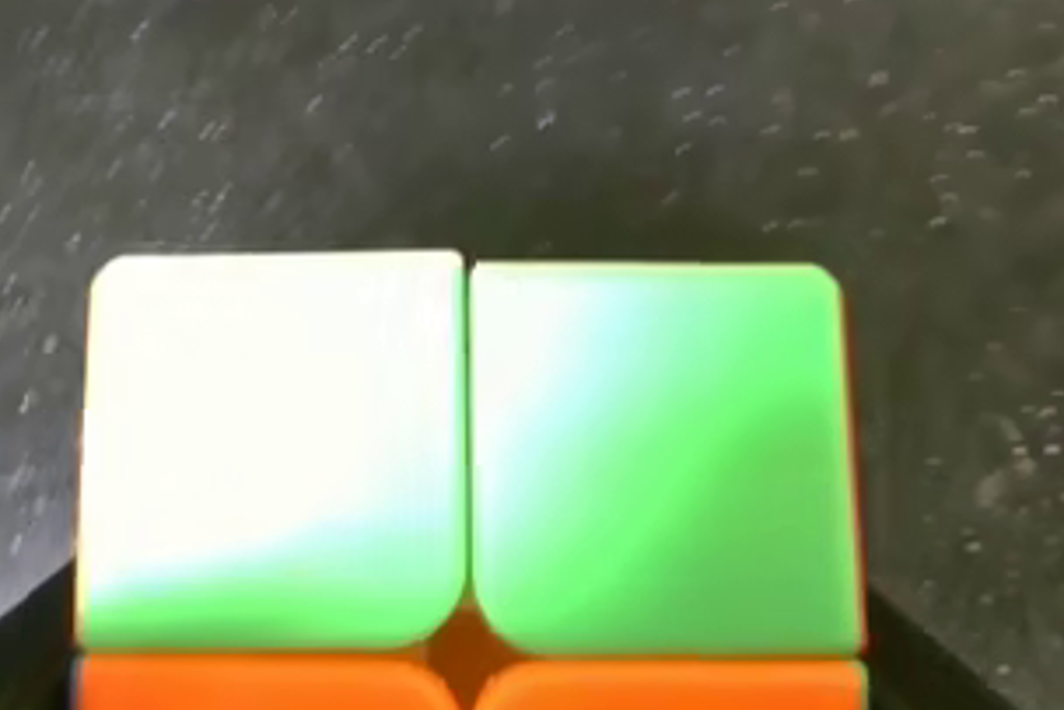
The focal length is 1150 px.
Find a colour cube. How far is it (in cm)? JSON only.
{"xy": [470, 589], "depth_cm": 7.9}
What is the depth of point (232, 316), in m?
0.082
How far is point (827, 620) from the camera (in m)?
0.077
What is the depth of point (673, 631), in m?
0.077
